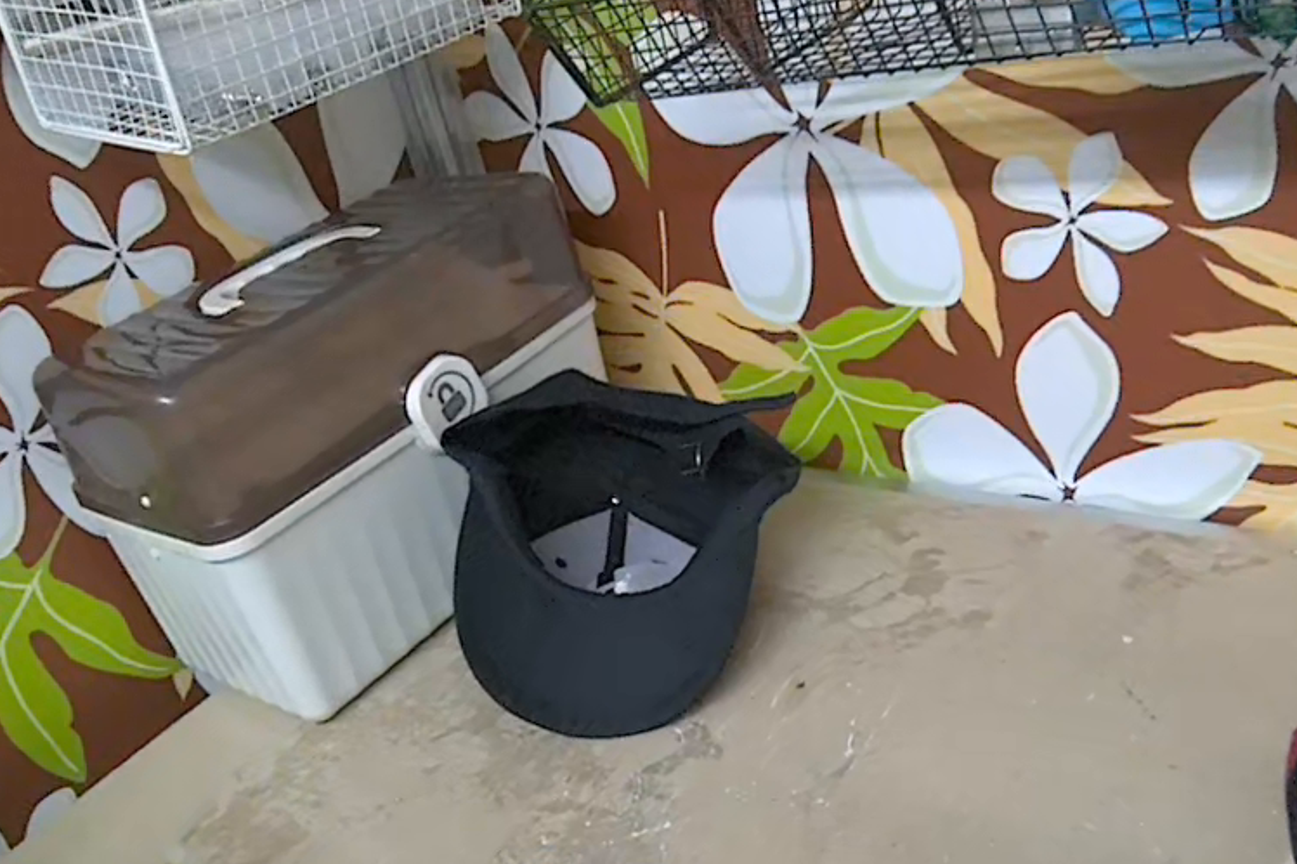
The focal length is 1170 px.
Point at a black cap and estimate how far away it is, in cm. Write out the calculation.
Pixel: (630, 484)
Endpoints: (577, 734), (631, 390)
Size in pixels = sqrt((631 - 577)**2 + (734 - 390)**2) = 348 px
Physical size ~ 21.1 cm
Depth = focal length * physical size / size in pixels = 1170 * 21.1 / 348 = 70.9 cm
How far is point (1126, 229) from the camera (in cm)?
64.4
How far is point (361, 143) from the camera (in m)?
0.870
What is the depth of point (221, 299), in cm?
71.5
